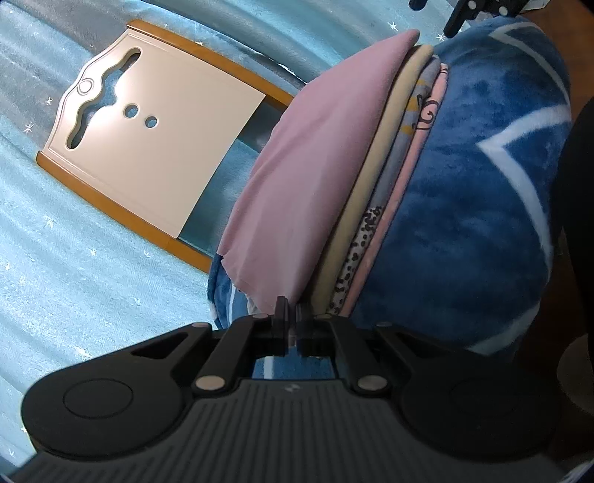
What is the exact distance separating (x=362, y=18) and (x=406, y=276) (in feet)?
2.363

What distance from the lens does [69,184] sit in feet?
1.758

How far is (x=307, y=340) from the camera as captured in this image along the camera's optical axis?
0.097 m

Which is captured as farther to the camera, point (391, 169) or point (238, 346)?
point (391, 169)

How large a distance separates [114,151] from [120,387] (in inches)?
30.04

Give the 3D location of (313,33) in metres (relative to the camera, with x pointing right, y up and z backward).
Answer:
(0.054, 0.551, -0.597)

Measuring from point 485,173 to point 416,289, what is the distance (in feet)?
0.297

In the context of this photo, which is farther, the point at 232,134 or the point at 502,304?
the point at 232,134

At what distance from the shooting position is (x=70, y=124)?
0.565 metres

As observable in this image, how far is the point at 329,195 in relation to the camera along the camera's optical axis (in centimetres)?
18.1

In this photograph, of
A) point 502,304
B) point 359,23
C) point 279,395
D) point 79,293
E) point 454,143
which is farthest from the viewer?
point 359,23

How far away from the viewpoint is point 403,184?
18.9 centimetres

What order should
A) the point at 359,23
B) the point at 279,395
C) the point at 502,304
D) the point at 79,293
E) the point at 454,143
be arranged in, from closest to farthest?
the point at 279,395
the point at 502,304
the point at 454,143
the point at 79,293
the point at 359,23

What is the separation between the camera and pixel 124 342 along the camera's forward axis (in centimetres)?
43.8

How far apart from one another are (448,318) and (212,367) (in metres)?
0.124

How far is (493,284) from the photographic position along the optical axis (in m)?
0.119

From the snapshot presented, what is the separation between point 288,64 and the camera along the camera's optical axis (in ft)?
2.273

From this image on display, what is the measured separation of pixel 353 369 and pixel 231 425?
0.034 meters

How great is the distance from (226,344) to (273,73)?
2.836ft

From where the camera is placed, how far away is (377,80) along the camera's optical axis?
18.9cm

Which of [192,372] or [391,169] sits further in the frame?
[391,169]

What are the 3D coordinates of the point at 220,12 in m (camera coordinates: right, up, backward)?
(-0.214, 0.666, -0.589)

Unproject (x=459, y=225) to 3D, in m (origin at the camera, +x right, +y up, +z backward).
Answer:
(0.102, 0.008, -0.147)
